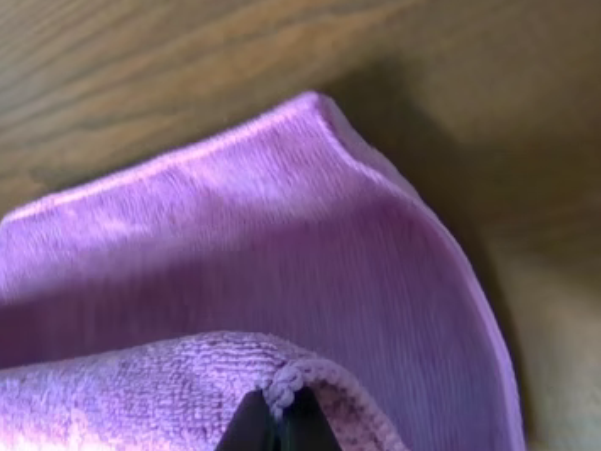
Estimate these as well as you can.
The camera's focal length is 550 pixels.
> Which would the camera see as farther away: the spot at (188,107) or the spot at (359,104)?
The spot at (188,107) is further away.
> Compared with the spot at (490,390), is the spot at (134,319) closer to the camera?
No
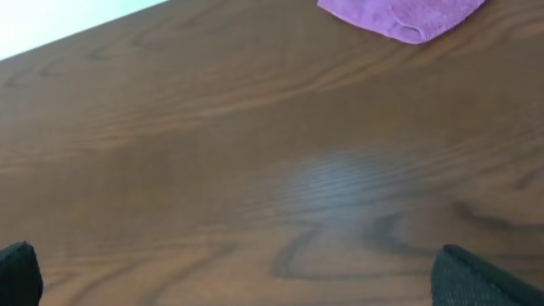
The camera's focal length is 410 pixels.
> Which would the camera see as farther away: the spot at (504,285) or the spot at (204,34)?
The spot at (204,34) is further away.
